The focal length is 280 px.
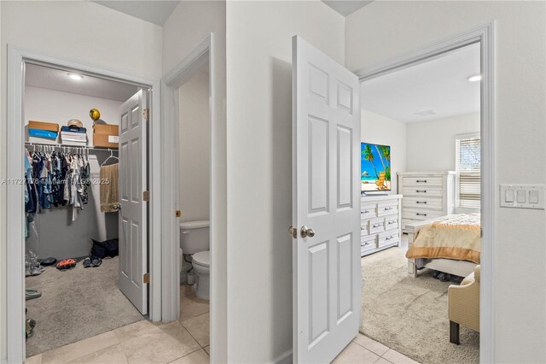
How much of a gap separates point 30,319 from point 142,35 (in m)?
2.51

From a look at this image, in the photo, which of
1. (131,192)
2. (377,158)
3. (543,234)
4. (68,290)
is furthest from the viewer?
(377,158)

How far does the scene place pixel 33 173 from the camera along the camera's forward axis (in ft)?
12.4

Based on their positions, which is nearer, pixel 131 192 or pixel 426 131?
pixel 131 192

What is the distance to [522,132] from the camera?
54.7 inches

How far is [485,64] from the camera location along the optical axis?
1.49 meters

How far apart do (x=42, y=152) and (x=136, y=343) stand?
3362 mm

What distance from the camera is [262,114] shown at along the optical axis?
1705 millimetres

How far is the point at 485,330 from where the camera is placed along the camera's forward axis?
1.49m

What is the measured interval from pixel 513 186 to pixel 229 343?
172 centimetres

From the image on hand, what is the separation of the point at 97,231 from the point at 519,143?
519cm

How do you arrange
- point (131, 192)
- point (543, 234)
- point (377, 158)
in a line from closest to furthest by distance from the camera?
1. point (543, 234)
2. point (131, 192)
3. point (377, 158)

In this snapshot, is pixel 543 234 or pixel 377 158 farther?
pixel 377 158

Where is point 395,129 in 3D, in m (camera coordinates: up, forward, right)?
(1.13, 6.00, 2.65)

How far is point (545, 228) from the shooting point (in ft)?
4.39

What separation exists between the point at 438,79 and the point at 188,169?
3.37 m

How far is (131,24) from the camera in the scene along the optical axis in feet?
7.36

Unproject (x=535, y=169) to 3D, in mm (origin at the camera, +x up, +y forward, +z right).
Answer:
(60, 1354, 1278)

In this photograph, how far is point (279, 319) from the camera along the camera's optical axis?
5.94ft

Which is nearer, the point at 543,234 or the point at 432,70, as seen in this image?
the point at 543,234

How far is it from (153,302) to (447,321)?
8.20 ft

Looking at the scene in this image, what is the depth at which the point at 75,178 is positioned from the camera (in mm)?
4078

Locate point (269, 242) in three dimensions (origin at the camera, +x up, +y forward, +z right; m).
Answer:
(-0.38, 1.75, -0.02)
